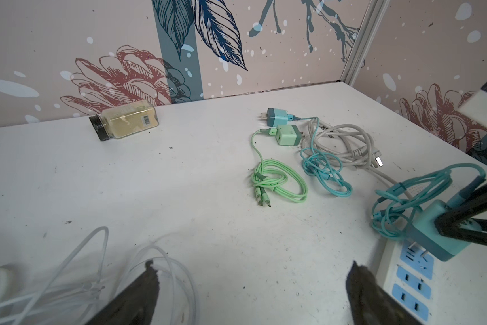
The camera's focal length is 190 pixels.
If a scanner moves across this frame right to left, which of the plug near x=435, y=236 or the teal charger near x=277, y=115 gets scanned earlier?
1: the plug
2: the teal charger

1

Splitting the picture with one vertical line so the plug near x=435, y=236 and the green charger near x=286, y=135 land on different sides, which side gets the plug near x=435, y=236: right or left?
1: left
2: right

2

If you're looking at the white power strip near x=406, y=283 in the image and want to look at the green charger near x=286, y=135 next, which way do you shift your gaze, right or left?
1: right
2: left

2

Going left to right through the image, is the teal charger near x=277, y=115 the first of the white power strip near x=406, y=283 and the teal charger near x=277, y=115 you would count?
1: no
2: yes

2

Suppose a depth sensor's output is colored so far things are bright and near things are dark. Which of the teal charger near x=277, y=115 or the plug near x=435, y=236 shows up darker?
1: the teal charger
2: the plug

2

